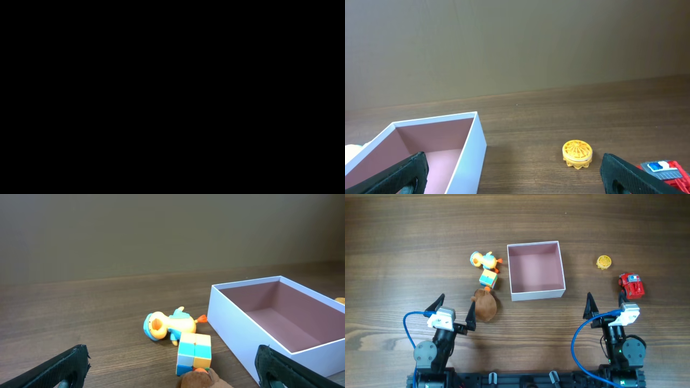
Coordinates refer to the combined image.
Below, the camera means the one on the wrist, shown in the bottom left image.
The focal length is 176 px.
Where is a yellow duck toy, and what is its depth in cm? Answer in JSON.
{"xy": [164, 325], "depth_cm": 32.4}
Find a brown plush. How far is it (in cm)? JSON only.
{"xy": [203, 379], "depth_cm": 20.5}
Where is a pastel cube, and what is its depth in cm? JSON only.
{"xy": [192, 352], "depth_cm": 25.8}
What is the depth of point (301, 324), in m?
0.383
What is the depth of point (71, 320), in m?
0.394
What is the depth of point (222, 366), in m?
0.295
